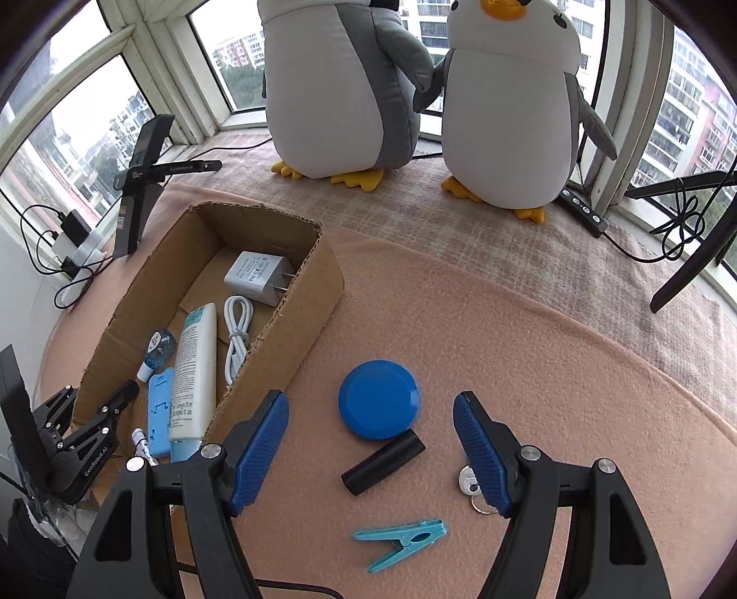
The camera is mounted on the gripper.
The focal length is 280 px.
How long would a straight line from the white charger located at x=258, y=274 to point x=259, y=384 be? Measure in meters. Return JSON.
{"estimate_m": 0.090}
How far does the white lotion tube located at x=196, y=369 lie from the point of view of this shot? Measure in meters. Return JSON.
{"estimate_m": 0.172}
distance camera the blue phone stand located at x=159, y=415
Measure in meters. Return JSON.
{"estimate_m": 0.181}
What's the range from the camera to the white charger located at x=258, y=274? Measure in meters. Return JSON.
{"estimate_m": 0.200}
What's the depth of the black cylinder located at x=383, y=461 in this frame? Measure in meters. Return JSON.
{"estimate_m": 0.149}
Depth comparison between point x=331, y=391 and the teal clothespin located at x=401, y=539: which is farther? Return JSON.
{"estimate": "point x=331, y=391"}
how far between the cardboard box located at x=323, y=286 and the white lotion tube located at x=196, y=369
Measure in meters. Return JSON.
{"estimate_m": 0.109}
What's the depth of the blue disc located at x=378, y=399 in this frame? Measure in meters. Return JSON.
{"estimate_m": 0.166}
